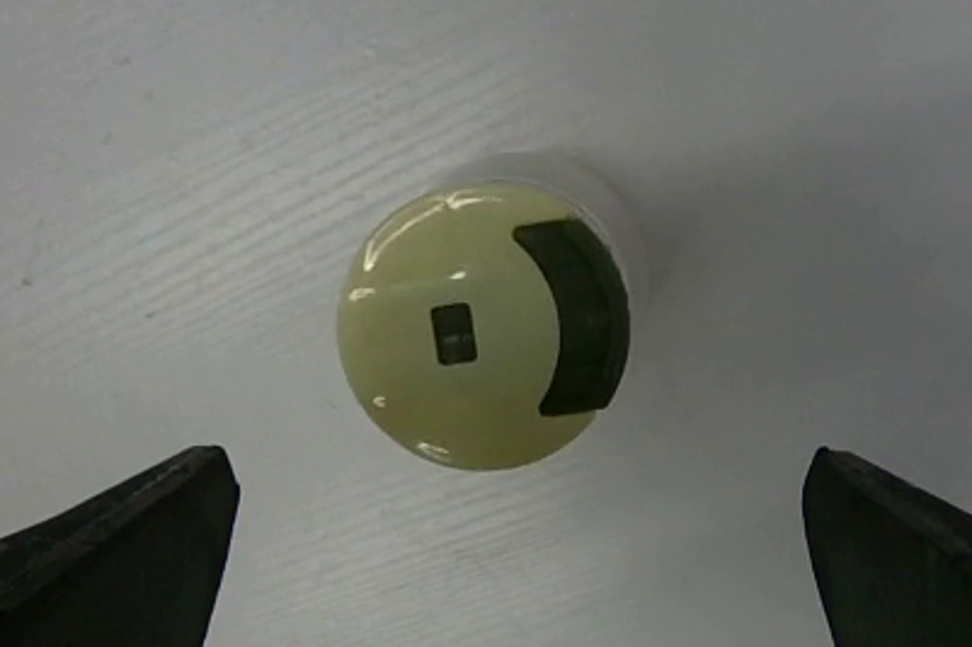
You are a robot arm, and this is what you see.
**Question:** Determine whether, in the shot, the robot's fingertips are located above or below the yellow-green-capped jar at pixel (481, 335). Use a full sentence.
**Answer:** In the shot, the robot's fingertips are below the yellow-green-capped jar at pixel (481, 335).

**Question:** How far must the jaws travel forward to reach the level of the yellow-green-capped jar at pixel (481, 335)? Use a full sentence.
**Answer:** The yellow-green-capped jar at pixel (481, 335) lies ahead of the gripper tips, along the gripper axis, by 0.6 in.

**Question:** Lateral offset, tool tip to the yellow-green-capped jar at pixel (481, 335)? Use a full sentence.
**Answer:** The left/right gap between the gripper fingers and the yellow-green-capped jar at pixel (481, 335) measures 0.2 in to the left.

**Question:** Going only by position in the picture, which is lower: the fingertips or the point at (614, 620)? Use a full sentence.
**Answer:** The point at (614, 620) is lower in the picture.

